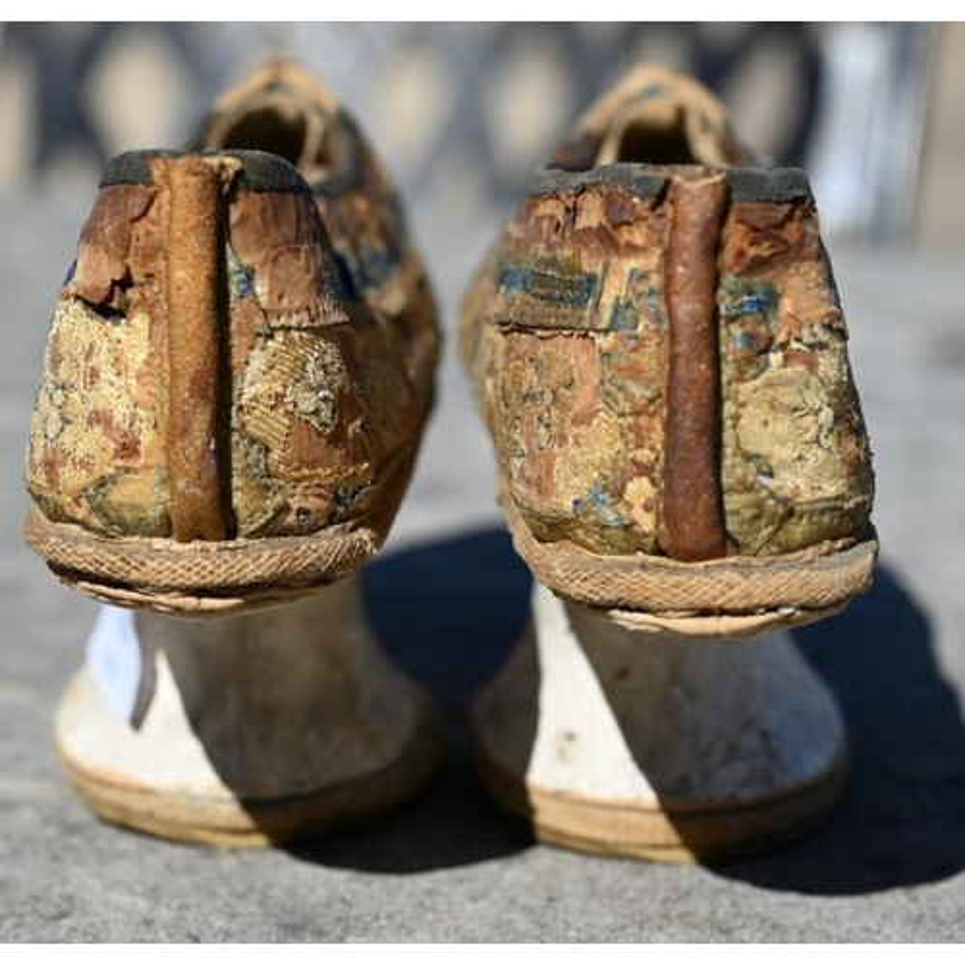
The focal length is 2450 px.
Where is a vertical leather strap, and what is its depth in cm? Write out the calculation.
Position in the image: (691, 375)
Edge pixels: (691, 560), (699, 178)
Size in pixels = sqrt((699 - 691)^2 + (560 - 178)^2) = 382 px
Actual size: about 6.4 cm
Distance from the camera = focal length * actual size / size in pixels = 2450 * 6.4 / 382 = 41.0 cm
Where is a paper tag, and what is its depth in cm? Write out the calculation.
Position in the image: (116, 659)
Edge pixels: (109, 606), (128, 722)
Size in pixels = sqrt((128 - 109)^2 + (722 - 606)^2) = 118 px
Actual size: about 2.5 cm
Distance from the camera = focal length * actual size / size in pixels = 2450 * 2.5 / 118 = 51.9 cm
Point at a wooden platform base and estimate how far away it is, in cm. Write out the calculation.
Position in the image: (248, 726)
Edge pixels: (58, 738), (429, 715)
Size in pixels = sqrt((429 - 58)^2 + (738 - 715)^2) = 372 px
Actual size: about 7.6 cm
Distance from the camera = focal length * actual size / size in pixels = 2450 * 7.6 / 372 = 50.1 cm
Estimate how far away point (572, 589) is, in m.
0.43
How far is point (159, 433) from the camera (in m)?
0.42
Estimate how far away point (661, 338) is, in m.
0.42
